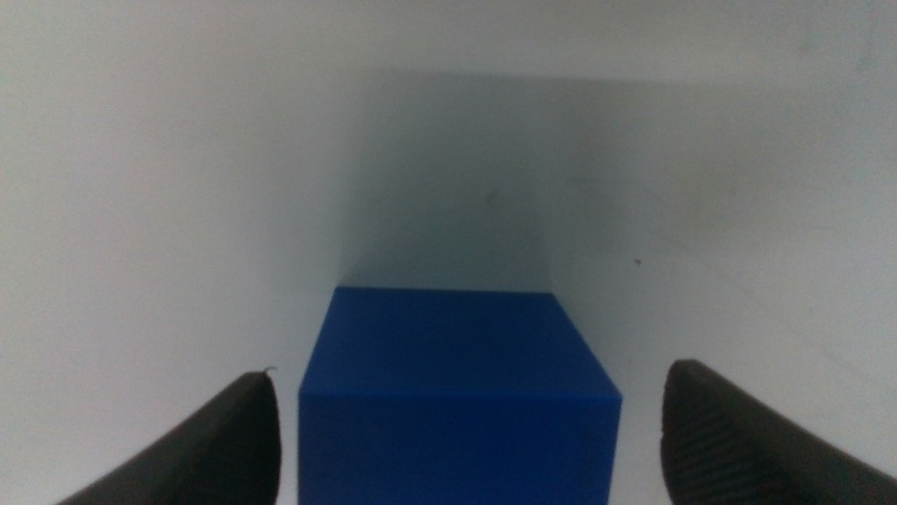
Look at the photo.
The left/right displacement of the blue cube relative to the tool tip is 0.1 inches to the left.
To line the gripper up with the blue cube in its own frame, it must move 0.4 inches up.
